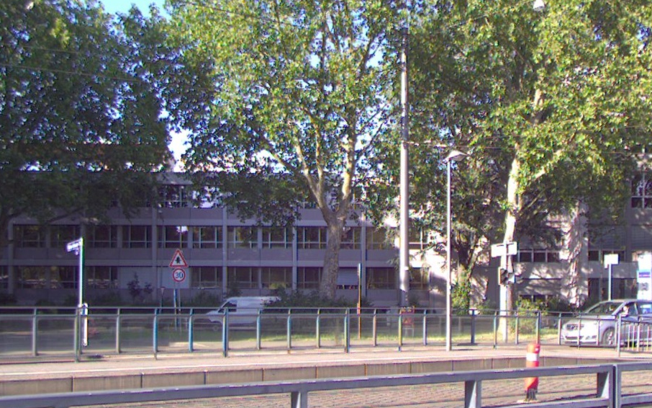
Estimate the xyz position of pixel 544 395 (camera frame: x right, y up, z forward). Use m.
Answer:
(3.24, -2.71, 10.21)

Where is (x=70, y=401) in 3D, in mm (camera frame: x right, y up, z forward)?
(-3530, -2609, 9612)

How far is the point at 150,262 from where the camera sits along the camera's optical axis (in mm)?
55566

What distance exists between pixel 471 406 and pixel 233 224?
52283mm

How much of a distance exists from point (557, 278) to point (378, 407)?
51811 mm

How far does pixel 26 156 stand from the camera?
4219 centimetres

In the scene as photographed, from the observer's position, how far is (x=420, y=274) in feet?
187

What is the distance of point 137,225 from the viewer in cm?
6044

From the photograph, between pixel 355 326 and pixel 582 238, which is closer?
pixel 355 326

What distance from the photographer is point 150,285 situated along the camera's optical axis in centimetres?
5539

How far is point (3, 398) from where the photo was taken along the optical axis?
374 inches

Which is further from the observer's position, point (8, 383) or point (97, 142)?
point (97, 142)

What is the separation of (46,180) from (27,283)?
16.9 meters

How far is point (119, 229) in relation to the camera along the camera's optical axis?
56113mm

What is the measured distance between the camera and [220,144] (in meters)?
30.5

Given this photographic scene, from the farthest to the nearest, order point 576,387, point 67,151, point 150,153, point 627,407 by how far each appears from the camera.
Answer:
point 150,153 > point 67,151 > point 576,387 > point 627,407

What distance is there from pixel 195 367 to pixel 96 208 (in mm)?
38378

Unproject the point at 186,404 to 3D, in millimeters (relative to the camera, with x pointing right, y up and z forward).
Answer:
(-1855, -2562, 9244)

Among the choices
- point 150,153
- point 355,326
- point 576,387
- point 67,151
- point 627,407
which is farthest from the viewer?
point 150,153

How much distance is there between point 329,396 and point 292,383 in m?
1.54

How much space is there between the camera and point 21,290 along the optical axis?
180 feet

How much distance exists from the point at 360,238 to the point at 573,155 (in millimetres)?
25901

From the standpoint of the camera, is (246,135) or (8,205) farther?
(8,205)
